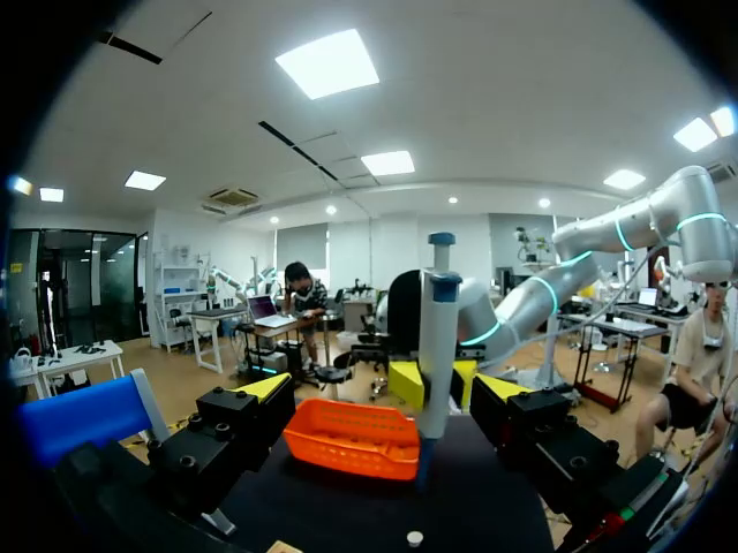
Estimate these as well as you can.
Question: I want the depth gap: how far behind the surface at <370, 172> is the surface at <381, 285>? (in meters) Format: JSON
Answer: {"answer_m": 2.16}

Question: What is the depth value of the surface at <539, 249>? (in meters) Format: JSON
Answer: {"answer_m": 1.99}

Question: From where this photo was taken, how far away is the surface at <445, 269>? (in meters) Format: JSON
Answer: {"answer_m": 0.15}

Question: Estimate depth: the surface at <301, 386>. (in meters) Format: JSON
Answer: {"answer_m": 2.36}

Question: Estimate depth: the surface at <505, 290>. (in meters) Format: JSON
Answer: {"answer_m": 4.53}

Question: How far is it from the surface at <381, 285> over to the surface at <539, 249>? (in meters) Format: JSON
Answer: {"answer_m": 3.69}

